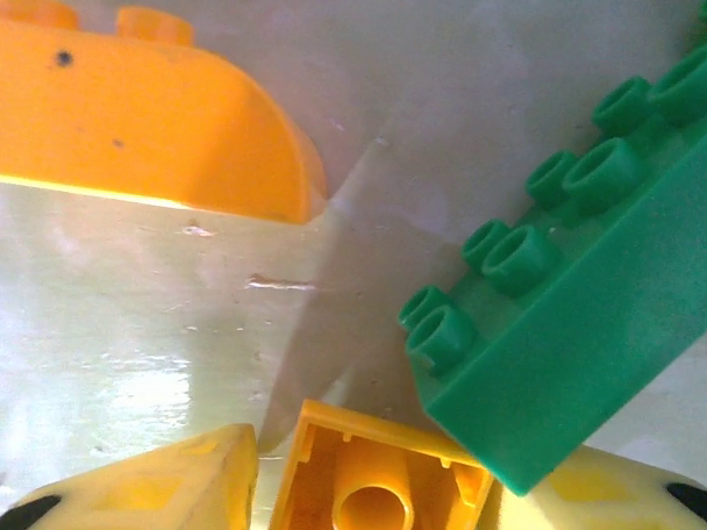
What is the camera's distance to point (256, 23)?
3.20 inches

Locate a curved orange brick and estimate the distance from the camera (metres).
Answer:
(129, 126), 0.053 metres

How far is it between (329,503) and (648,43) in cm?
10.6

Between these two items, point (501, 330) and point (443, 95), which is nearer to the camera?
point (501, 330)

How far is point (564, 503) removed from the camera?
0.197 ft

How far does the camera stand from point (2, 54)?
53 millimetres

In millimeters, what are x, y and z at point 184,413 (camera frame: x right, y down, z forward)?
(-35, 31, 94)

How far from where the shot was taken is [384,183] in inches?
3.37

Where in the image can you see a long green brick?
(581, 323)

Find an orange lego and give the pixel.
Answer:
[372, 487]

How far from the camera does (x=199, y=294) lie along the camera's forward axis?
9.0 cm

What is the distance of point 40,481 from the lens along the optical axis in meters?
0.098

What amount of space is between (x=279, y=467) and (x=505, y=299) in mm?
63

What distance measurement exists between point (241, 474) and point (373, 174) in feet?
0.200

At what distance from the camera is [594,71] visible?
81 millimetres

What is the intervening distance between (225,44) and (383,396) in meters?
0.074

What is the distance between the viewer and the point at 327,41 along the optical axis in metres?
0.082

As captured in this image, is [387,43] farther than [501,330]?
Yes

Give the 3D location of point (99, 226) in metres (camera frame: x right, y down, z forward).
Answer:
(-0.050, -0.008, 0.088)
